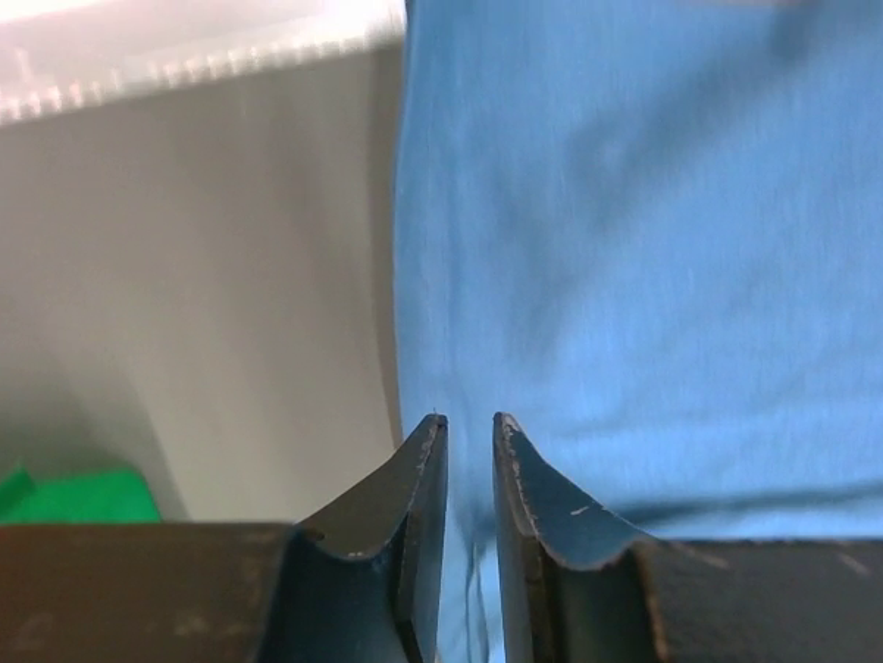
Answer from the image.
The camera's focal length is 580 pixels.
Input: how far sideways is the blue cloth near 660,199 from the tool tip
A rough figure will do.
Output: right 6 centimeters
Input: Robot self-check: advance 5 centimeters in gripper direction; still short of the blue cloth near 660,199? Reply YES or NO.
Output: YES
